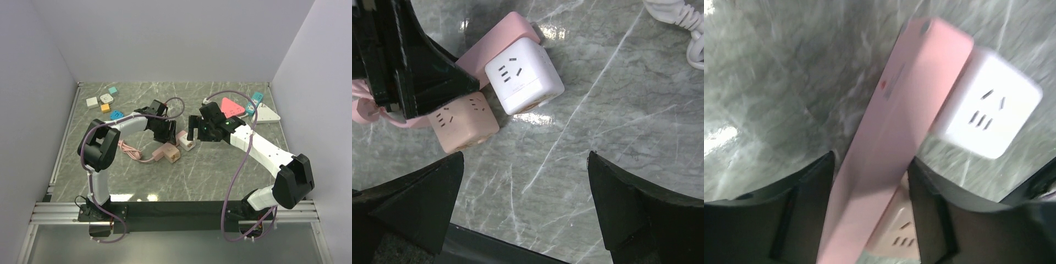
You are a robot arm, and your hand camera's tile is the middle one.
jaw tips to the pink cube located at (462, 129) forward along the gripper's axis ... 73 millimetres.
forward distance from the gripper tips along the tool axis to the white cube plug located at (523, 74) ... 89 millimetres.
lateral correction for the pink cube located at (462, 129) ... Left.
